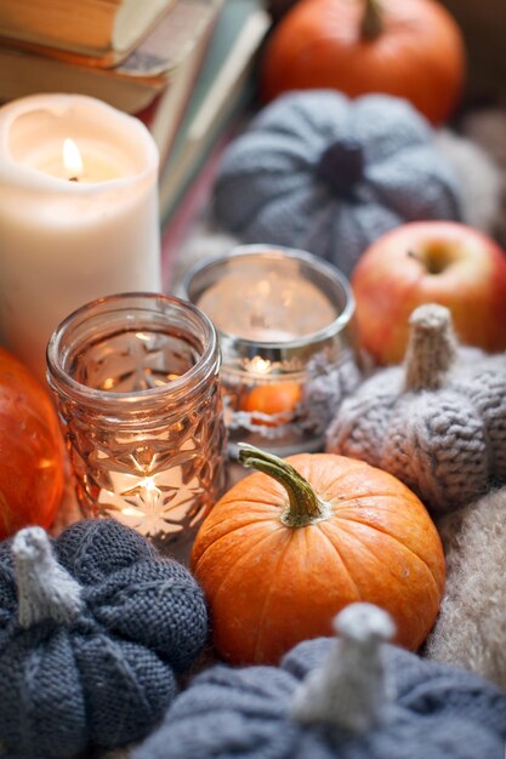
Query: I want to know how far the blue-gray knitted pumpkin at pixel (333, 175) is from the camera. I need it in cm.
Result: 70.3 cm.
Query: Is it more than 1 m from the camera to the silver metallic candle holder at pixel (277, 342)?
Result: No.
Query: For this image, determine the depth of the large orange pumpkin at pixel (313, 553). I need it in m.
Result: 0.521 m.
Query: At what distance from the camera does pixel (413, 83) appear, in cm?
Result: 79.2 cm.
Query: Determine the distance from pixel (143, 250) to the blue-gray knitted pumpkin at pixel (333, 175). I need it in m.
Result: 0.141 m.
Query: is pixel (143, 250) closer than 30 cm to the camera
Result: No.
